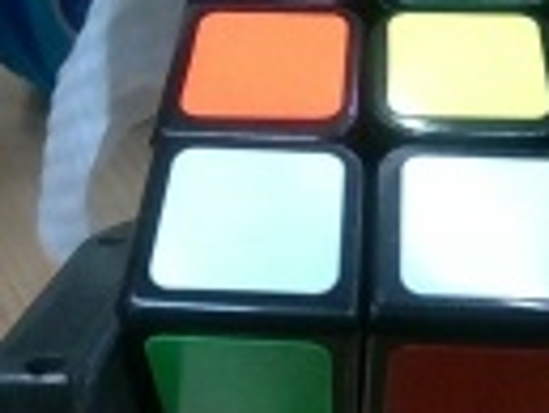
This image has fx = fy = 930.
camera range to the point at (453,308) ... 6.9 cm.
range to the point at (283,180) ... 7.7 cm.
viewer distance to the point at (423,393) ... 7.4 cm.
direct distance the point at (206,372)–the point at (478,202) ... 2.6 cm.
camera range to the point at (508,266) ... 7.1 cm.
camera-to-point at (478,202) distance ... 7.5 cm.
Distance (the point at (189,364), the point at (508,266)) ... 2.6 cm.
est. distance the point at (283,180) to the point at (423,393) ... 2.1 cm.
